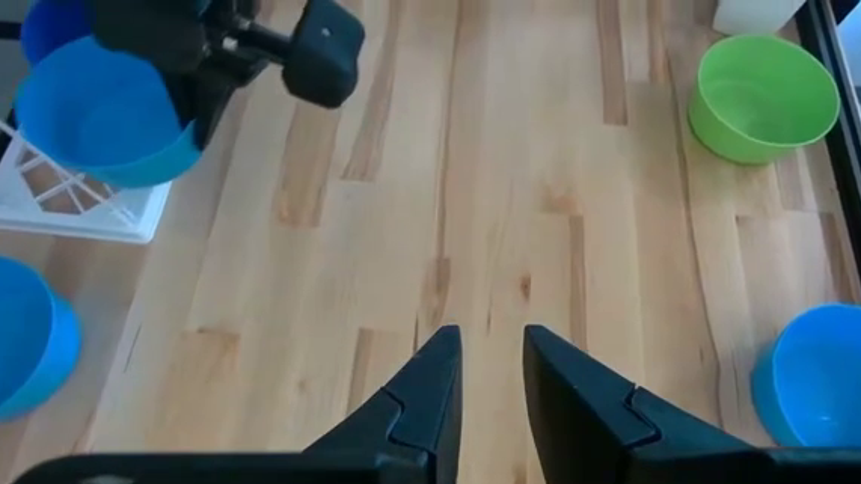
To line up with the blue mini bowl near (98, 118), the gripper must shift left.
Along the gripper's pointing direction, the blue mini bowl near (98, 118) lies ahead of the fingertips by 11 in.
